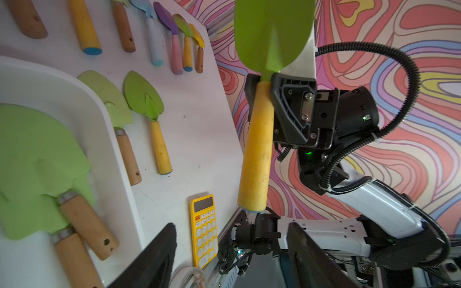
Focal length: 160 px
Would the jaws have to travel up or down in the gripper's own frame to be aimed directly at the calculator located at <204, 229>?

down

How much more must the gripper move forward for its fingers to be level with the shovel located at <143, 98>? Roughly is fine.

25 centimeters

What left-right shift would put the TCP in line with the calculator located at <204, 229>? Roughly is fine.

6 centimeters to the left

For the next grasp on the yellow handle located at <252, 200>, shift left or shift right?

right

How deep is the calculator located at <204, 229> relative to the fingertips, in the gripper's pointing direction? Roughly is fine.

18 centimeters

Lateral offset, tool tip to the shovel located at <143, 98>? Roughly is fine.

17 centimeters to the left

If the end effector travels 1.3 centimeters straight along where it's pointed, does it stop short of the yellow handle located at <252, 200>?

yep

